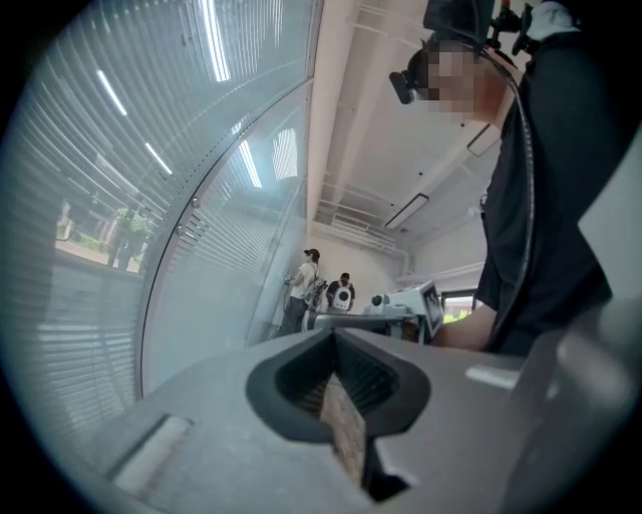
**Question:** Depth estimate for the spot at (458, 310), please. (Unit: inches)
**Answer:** 99.0 in.

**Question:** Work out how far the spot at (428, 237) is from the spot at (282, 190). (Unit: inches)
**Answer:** 151.0 in.

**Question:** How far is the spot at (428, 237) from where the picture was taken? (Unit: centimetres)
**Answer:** 350.3 cm.

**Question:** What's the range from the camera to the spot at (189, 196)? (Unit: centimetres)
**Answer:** 37.2 cm.

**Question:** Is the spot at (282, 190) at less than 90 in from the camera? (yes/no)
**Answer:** Yes.

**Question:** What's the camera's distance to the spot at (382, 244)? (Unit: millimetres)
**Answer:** 3917 mm.

